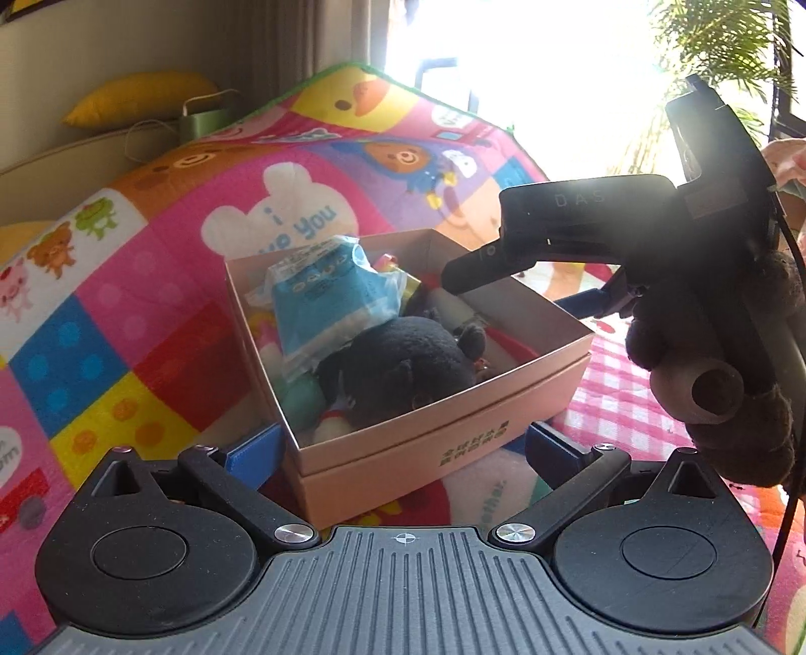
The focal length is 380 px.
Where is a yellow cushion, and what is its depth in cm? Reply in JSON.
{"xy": [138, 96], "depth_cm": 57.8}
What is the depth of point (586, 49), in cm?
130.5
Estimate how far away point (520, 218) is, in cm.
15.0
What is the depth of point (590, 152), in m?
1.53
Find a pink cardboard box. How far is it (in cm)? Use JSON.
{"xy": [340, 478], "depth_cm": 15.3}
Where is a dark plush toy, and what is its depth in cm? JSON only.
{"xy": [401, 365], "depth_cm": 19.6}
